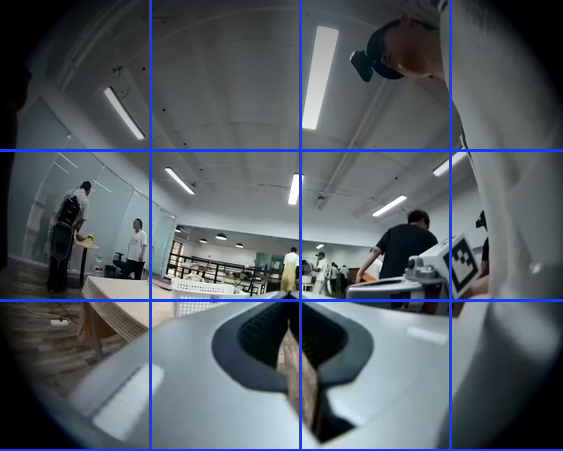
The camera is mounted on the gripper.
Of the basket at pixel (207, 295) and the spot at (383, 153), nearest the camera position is the basket at pixel (207, 295).
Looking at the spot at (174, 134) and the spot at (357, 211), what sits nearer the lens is the spot at (174, 134).
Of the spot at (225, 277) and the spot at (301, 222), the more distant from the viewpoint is the spot at (301, 222).
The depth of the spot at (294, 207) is 477 cm.
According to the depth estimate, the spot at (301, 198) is 464 cm from the camera.
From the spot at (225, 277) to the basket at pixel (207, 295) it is 280 cm.
